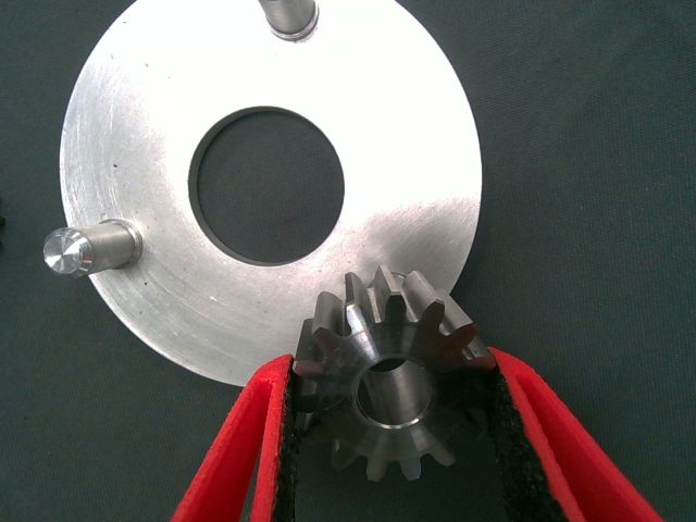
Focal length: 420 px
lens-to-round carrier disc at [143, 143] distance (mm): 136
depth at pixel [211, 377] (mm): 148
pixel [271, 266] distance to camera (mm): 142
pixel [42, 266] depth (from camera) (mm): 149
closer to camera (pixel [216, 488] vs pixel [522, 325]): pixel [216, 488]
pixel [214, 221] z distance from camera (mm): 145
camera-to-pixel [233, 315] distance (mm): 144
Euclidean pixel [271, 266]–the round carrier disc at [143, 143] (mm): 58
